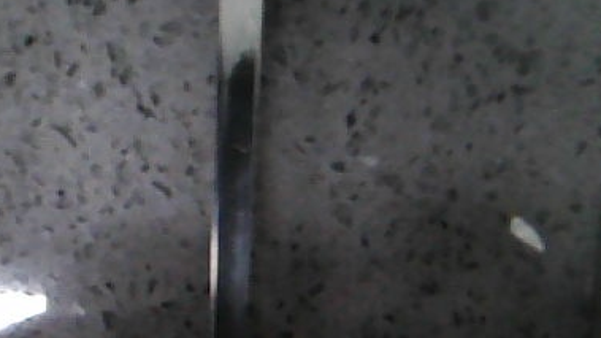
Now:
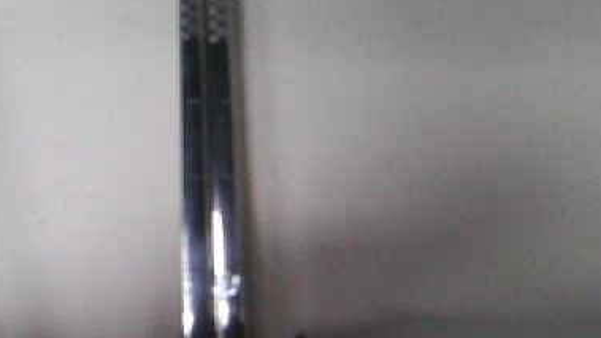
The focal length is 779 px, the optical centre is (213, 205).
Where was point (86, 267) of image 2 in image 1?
out of view
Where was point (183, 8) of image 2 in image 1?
out of view
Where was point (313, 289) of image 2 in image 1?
out of view
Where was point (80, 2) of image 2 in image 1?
out of view
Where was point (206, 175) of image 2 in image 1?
out of view
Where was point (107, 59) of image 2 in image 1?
out of view
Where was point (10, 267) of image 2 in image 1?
out of view
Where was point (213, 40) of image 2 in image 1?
out of view
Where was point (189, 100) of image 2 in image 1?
out of view
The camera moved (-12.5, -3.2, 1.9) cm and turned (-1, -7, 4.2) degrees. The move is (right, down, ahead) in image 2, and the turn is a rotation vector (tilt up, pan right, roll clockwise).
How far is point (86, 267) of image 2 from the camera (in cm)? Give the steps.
Same point in image 1: out of view, so can't triangulate
Depth by eye ≈ 12.5 cm
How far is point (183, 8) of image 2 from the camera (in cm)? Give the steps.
Same point in image 1: out of view, so can't triangulate
Depth by eye ≈ 11.8 cm
